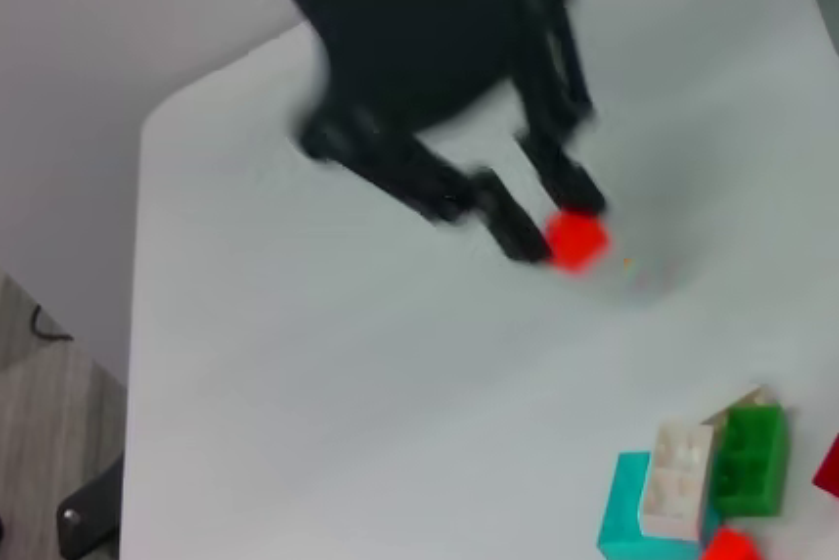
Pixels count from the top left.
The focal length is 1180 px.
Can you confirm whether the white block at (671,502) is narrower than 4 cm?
yes
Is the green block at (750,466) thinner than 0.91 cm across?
no
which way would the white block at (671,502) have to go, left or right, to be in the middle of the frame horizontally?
left
